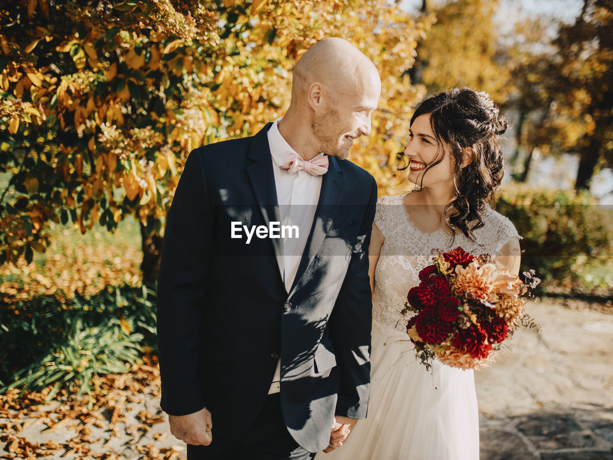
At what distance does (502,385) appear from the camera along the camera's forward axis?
4207mm

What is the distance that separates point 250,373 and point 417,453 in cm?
111

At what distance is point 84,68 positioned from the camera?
287 centimetres

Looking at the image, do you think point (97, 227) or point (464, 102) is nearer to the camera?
point (464, 102)

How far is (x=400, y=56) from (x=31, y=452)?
444 cm

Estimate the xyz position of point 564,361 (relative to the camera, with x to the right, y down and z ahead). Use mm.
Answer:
(3284, 1673, 4872)

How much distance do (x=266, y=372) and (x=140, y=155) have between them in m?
1.73

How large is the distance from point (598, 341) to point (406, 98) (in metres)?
4.63

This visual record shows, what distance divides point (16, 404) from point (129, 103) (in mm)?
2612

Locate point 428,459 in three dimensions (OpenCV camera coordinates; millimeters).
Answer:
(649, 1219, 2059)

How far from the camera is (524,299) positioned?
1695mm

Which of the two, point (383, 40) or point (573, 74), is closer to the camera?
point (383, 40)

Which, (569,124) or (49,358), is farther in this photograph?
(569,124)

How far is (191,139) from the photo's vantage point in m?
2.64

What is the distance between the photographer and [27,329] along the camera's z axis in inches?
147

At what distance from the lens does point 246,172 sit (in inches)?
64.3

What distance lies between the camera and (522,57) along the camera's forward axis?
1299 centimetres

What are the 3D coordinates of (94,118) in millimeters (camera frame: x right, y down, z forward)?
(-1490, -782, 2798)

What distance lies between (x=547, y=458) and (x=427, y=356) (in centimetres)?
231

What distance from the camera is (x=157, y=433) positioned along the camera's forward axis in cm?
317

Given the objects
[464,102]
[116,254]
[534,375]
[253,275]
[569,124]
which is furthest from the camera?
[569,124]

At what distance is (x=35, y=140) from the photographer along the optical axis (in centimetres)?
314

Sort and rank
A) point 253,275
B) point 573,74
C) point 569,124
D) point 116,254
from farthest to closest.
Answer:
point 569,124, point 573,74, point 116,254, point 253,275
